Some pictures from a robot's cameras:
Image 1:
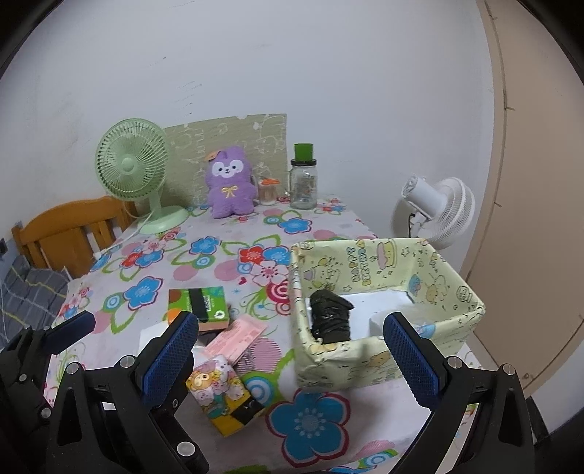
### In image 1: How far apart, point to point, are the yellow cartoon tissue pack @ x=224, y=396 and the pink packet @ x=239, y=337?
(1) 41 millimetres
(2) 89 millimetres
(2)

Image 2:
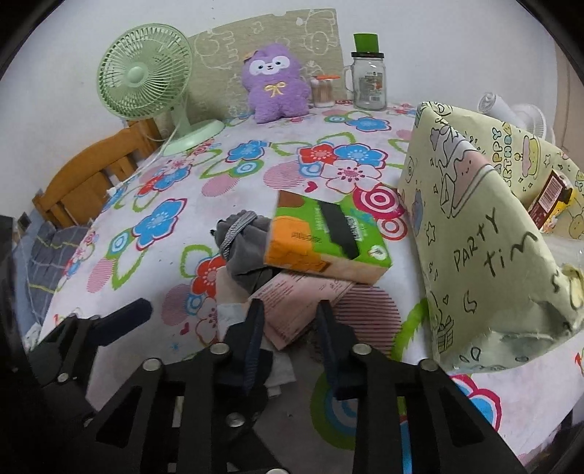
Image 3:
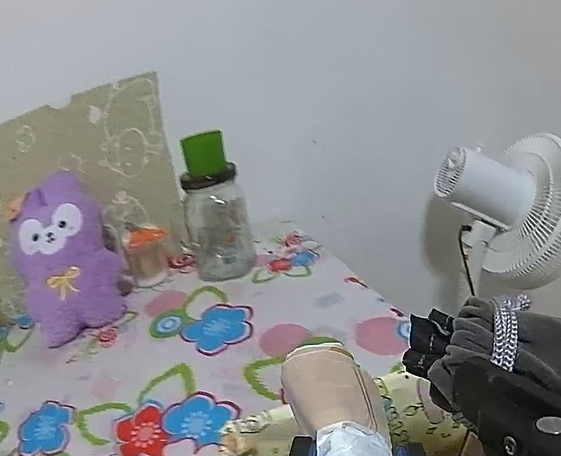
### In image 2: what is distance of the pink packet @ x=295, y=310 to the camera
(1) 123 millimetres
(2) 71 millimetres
(1)

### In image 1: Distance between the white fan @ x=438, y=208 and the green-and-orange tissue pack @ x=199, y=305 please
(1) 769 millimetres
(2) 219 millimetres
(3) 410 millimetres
(1)

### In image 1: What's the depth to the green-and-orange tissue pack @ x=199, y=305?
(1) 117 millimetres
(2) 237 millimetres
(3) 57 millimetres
(2)

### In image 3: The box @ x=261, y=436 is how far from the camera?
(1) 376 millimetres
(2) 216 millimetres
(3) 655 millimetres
(2)

